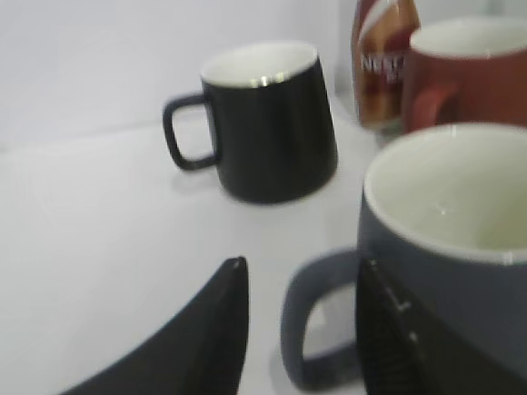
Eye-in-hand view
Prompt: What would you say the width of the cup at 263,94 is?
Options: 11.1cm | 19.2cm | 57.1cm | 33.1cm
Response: 11.1cm

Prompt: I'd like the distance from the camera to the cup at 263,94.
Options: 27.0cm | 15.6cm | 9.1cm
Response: 27.0cm

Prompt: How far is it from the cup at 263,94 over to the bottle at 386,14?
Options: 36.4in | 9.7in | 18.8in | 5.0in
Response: 5.0in

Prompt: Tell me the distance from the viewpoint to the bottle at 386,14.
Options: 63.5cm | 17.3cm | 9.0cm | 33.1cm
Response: 33.1cm

